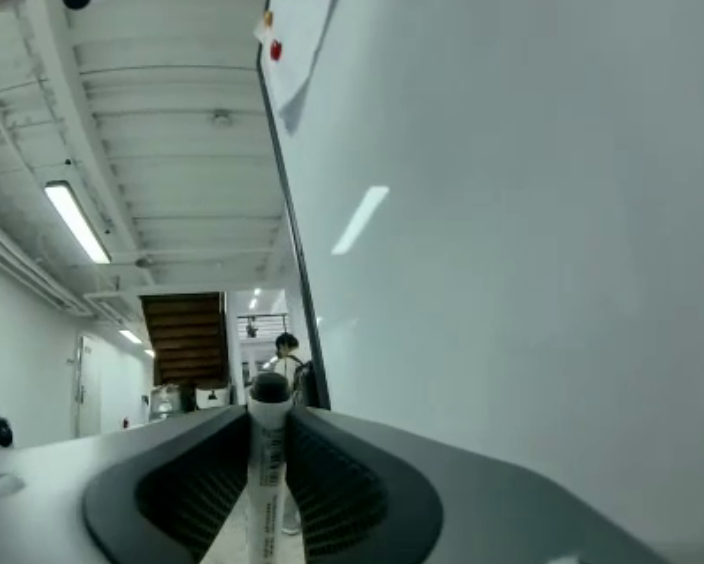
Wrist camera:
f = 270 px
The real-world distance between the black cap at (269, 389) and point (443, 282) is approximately 0.08 m.
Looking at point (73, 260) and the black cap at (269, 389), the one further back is point (73, 260).
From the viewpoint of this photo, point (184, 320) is 3.27 m away.
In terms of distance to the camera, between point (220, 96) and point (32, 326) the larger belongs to point (32, 326).
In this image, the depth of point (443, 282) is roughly 0.11 m.
